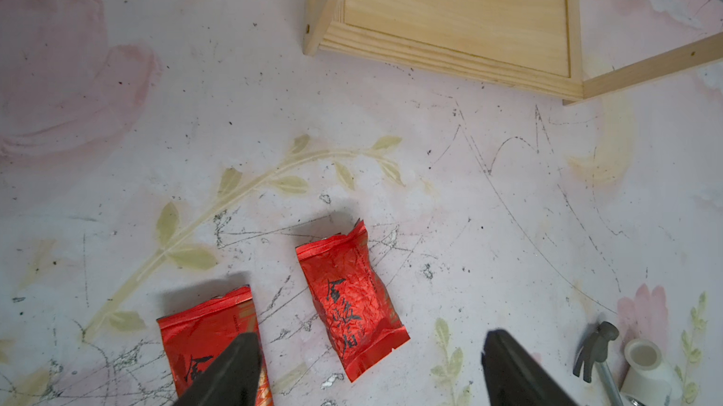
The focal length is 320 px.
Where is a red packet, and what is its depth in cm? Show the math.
Location: (366, 331)
Edge pixels: (328, 238), (378, 361)
Size in the image = √((378 − 328)² + (361 − 238)²) = 133 px
Actual size ≈ 9.3 cm
Distance from the camera = focal length × actual size ÷ size in the image = 320 × 9.3 ÷ 133 = 22.4 cm
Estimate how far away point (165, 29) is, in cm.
21.7
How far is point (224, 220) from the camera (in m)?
0.222
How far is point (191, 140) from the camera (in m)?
0.218
